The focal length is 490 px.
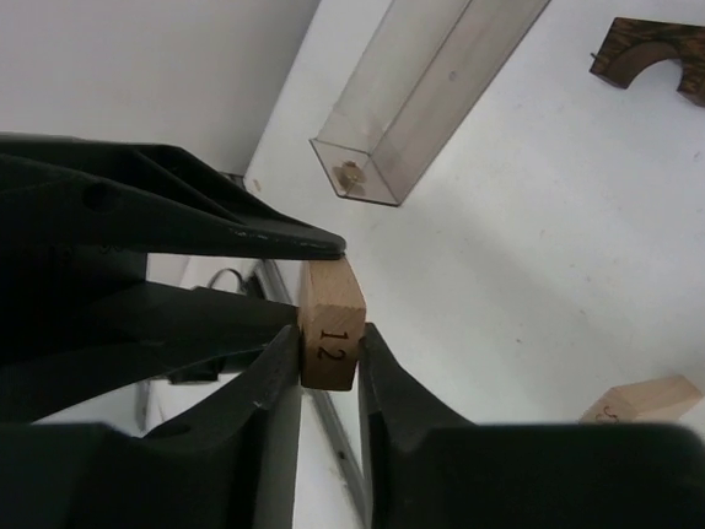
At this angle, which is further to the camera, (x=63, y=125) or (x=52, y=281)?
(x=63, y=125)

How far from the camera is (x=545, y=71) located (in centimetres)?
32.3

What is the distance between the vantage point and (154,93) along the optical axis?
2.140ft

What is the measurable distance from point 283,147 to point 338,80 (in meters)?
0.130

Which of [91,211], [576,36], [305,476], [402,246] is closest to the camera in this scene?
[91,211]

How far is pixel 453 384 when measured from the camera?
1.210ft

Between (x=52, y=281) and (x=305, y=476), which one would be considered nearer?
(x=52, y=281)

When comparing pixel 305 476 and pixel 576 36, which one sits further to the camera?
pixel 305 476

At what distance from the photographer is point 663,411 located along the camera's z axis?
0.704ft

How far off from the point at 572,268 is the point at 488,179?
9.4 centimetres

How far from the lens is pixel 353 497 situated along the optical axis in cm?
45.6

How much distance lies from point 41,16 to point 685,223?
0.651 metres

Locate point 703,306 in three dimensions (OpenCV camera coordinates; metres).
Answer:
(0.176, 0.021, 0.241)

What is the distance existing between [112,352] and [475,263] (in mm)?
273

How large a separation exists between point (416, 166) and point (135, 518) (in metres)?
0.398

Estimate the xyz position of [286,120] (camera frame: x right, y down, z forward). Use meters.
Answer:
(-0.084, -0.184, 0.622)

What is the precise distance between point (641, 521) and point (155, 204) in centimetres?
13.2

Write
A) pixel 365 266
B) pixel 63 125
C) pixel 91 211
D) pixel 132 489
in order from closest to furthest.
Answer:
pixel 132 489 → pixel 91 211 → pixel 365 266 → pixel 63 125

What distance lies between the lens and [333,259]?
0.169 metres

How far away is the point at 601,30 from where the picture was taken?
11.56 inches

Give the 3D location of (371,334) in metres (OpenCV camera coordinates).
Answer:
(0.005, 0.019, 0.130)

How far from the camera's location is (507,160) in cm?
34.3

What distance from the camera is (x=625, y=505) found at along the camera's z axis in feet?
0.099
